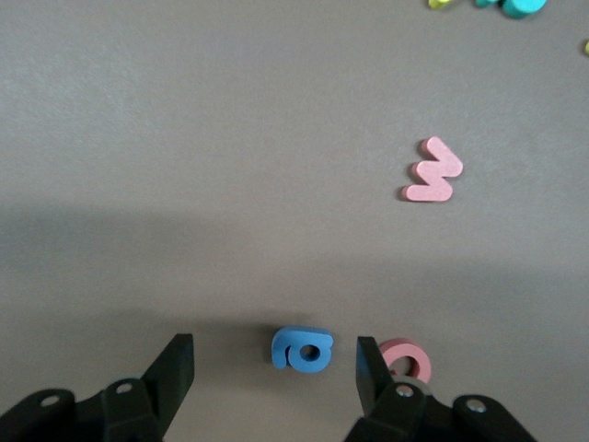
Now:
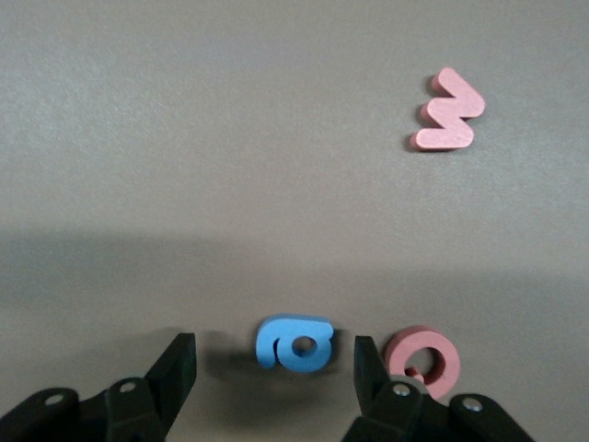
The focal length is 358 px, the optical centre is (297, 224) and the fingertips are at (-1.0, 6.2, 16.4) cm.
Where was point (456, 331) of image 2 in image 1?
[431, 344]
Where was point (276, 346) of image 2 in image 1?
[287, 351]
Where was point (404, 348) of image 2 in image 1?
[387, 356]
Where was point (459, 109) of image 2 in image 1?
[442, 170]
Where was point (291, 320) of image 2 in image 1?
[300, 332]
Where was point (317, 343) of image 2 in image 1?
[320, 350]
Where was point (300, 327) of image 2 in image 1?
[307, 337]
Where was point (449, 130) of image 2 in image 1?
[433, 186]
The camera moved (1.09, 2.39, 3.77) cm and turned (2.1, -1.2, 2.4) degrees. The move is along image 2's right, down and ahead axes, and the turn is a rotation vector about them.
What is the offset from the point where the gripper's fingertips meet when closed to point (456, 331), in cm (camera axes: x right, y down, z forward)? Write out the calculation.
Match in image 1: (431, 344)
Lens distortion: small
With the camera's turn undone = (431, 344) rotated by (-2.1, 1.2, -2.4) degrees = (447, 354)
Disparity in y = 354 - 331 = 23 px
Pixels from centre = 354 - 224 = 130 px
Depth = (focal length * move down - pixels from centre * move ahead) / disparity = (358 * 2.39 - 130 * 3.77) / 23 = (855.62 - 490.1) / 23 = 365.52 / 23 = 15.9 cm
Right of the camera = (x - centre x) * depth / focal length = (456 - 297) * 15.9 / 358 = 7.1 cm
Down from the camera = (y - centre y) * depth / focal length = (331 - 224) * 15.9 / 358 = 4.8 cm
From the fingertips = (right, down, depth) - fingertips = (7.1, 4.8, 15.9) - (-1.0, 6.2, 16.4) = (8.1, -1.4, -0.5) cm
Would closing now pinch that exact spot? no
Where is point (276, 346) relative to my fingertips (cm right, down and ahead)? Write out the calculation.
Match in image 1: (287, 351)
Lens distortion: small
With the camera's turn undone = (287, 351) rotated by (-2.1, 1.2, -2.4) degrees = (300, 366)
Disparity in x = 300 - 276 = 24 px
Pixels from centre = 300 - 297 = 3 px
Depth = (focal length * move right - pixels from centre * move ahead) / disparity = (358 * 1.09 - 3 * 3.77) / 24 = (390.22 - 11.31) / 24 = 378.91 / 24 = 15.8 cm
Right of the camera = (x - centre x) * depth / focal length = (276 - 297) * 15.8 / 358 = -0.9 cm
Down from the camera = (y - centre y) * depth / focal length = (346 - 224) * 15.8 / 358 = 5.4 cm
From the fingertips = (right, down, depth) - fingertips = (-0.9, 5.4, 15.8) - (-1.0, 6.2, 16.4) = (0.1, -0.8, -0.6) cm
Would closing now pinch that exact spot? yes
